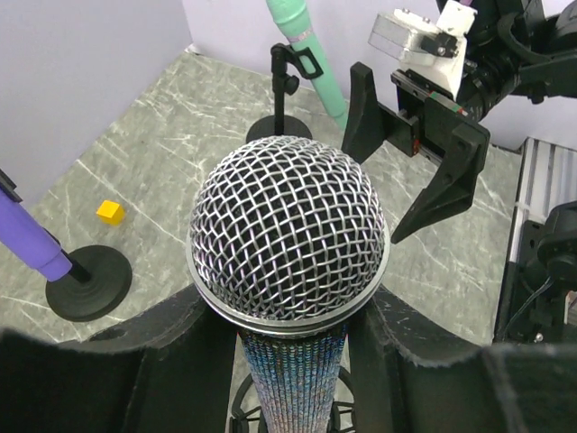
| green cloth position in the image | Green cloth not found |
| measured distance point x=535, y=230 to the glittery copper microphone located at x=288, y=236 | 24.6 inches |
